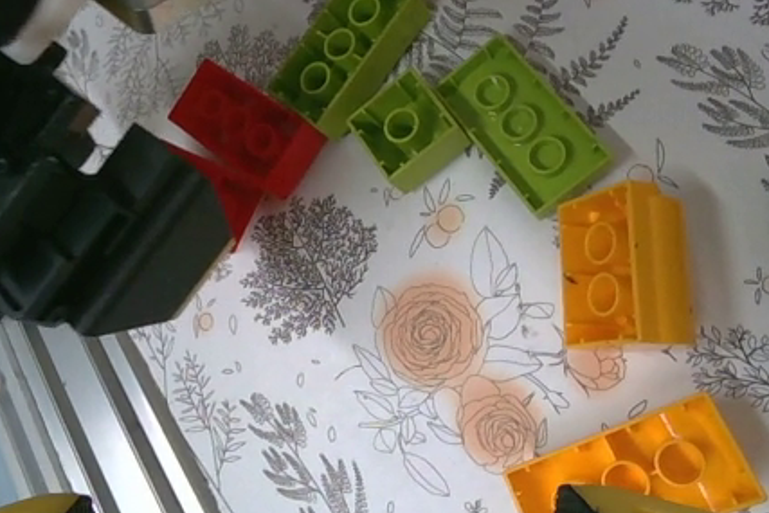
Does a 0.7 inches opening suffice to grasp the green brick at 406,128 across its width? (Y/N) N
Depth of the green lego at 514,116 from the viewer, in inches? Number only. 9.9
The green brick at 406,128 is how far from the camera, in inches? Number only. 10.5
